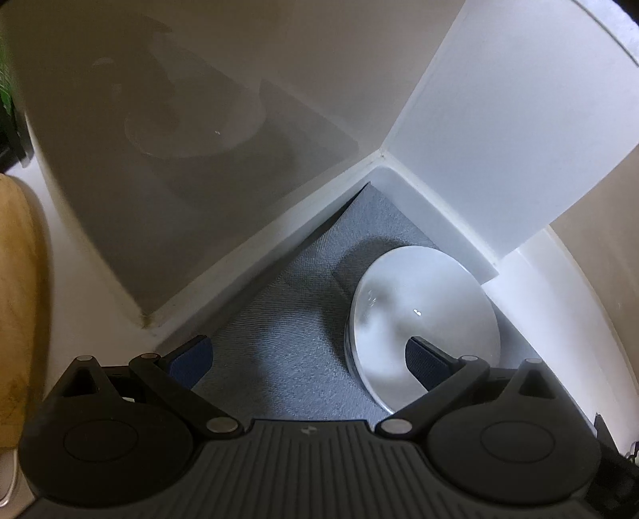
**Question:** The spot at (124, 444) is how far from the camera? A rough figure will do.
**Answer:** 2 inches

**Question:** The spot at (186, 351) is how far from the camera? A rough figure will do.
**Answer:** 4 inches

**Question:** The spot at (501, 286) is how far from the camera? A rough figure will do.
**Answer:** 11 inches

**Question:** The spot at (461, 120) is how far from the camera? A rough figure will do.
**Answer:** 7 inches

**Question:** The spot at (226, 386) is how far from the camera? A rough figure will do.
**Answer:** 7 inches

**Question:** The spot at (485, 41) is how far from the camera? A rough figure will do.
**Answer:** 5 inches

